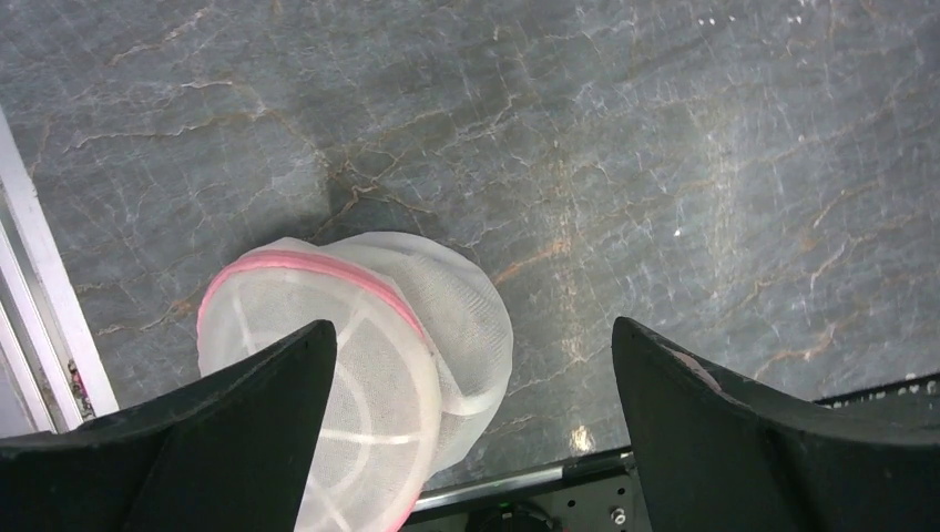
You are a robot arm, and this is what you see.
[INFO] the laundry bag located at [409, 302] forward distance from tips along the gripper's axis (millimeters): 62
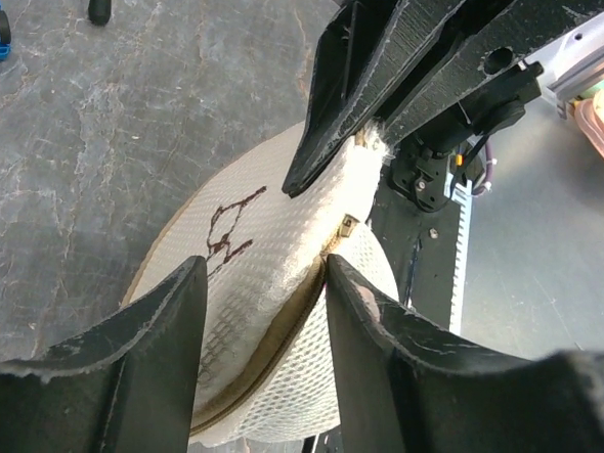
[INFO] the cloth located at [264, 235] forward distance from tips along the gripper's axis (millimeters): 14
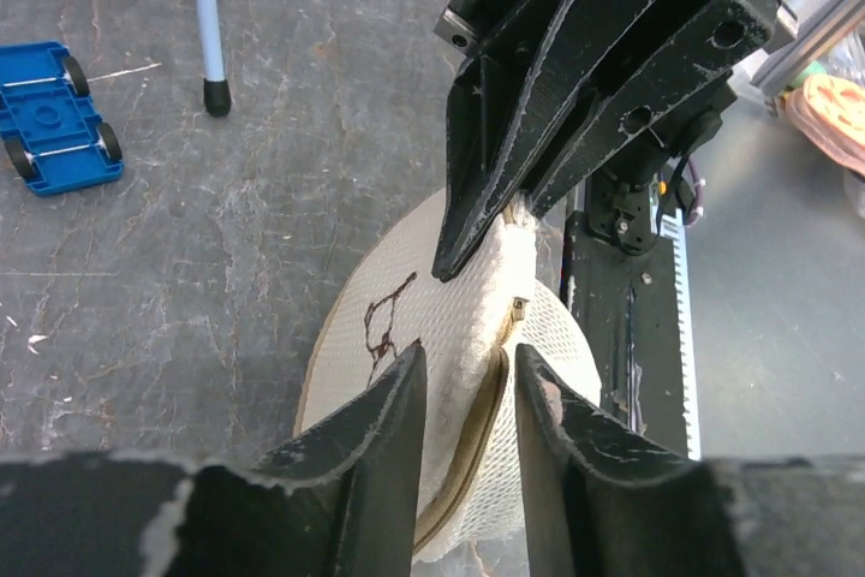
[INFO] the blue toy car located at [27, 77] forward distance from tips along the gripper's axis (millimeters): 240
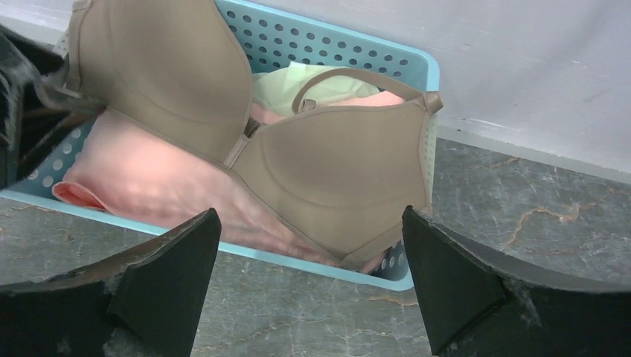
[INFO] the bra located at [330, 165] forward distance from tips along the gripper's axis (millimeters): 88
